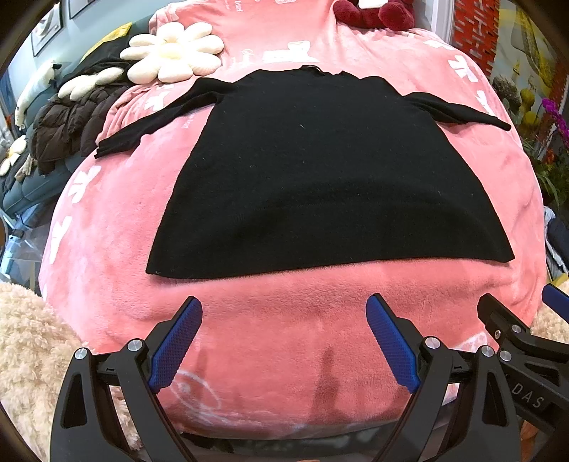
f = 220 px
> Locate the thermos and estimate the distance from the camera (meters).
The camera can't see the thermos from here.
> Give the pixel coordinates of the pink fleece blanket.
column 284, row 313
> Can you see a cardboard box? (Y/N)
N
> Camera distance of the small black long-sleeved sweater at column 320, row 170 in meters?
Roughly 0.210 m.
